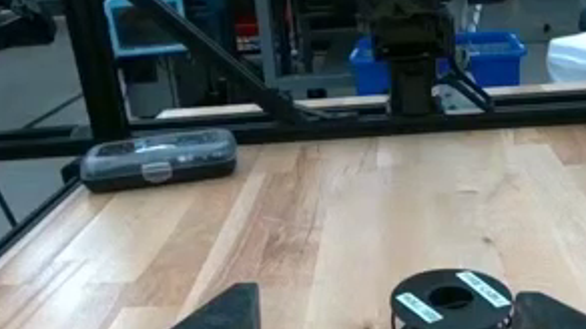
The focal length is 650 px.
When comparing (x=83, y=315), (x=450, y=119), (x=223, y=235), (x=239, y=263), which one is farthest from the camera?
(x=450, y=119)

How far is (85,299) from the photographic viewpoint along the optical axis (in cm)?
46.9

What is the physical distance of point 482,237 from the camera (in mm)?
486

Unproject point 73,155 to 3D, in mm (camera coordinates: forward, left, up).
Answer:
(801, 264, 10)

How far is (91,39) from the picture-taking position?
743 millimetres

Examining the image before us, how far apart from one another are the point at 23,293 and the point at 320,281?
8.72 inches

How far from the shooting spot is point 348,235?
1.693ft

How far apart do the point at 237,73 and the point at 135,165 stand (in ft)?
0.534

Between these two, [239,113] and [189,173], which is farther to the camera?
[239,113]

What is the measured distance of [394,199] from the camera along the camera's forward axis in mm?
569

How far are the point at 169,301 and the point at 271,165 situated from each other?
0.860ft

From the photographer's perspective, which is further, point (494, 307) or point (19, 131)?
point (19, 131)

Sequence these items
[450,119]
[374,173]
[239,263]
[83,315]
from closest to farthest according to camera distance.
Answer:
1. [83,315]
2. [239,263]
3. [374,173]
4. [450,119]

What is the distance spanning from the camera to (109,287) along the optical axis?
0.480 m

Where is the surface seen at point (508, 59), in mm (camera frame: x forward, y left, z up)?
(2018, -676, 328)

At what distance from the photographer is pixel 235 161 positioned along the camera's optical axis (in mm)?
680

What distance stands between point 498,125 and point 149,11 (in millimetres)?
406

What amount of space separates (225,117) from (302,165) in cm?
18.1

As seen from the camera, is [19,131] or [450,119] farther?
[19,131]

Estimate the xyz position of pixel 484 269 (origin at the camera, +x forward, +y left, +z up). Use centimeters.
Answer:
(44.1, -13.3, -7.3)

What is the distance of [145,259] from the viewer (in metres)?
0.516

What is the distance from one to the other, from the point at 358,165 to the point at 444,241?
0.188 m

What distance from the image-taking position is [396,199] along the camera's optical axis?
56.8 centimetres
